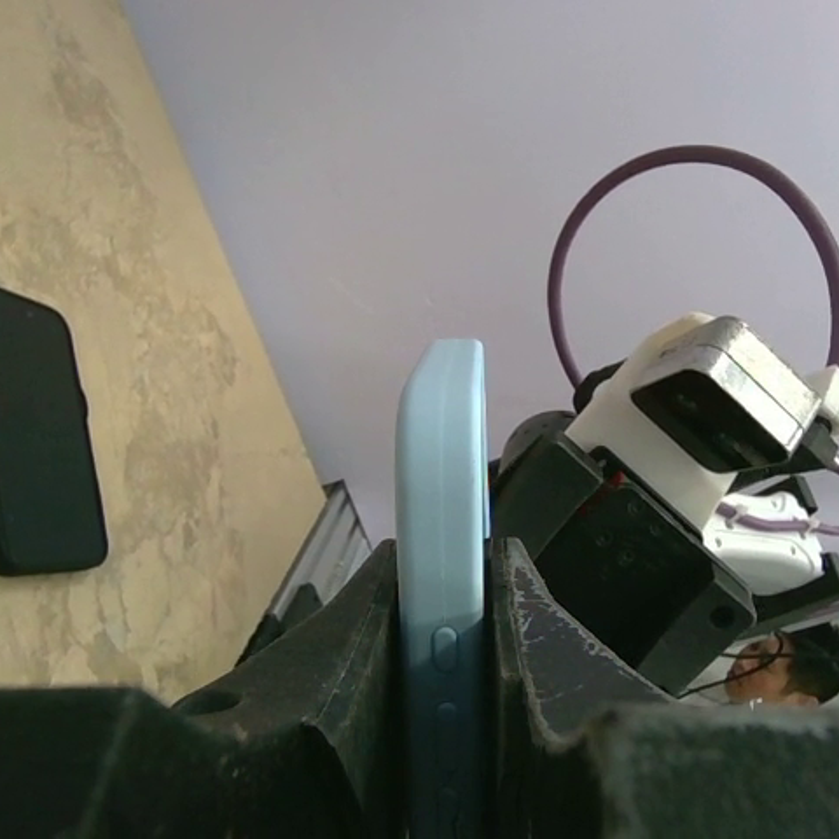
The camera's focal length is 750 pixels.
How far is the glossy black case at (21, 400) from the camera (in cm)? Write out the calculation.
True size ~ 14.8 cm
Endpoints: (4, 290), (48, 571)
Size in pixels = sqrt((48 - 4)**2 + (571 - 290)**2) = 284 px
Depth = focal length * true size / size in pixels = 750 * 14.8 / 284 = 39.1 cm
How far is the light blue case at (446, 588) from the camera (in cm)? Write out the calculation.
True size ~ 1.2 cm
Endpoints: (399, 590), (485, 588)
Size in pixels = sqrt((485 - 399)**2 + (590 - 588)**2) = 86 px
Depth = focal length * true size / size in pixels = 750 * 1.2 / 86 = 10.5 cm
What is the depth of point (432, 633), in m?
0.10
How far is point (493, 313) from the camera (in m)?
0.78
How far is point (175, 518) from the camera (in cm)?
51.0
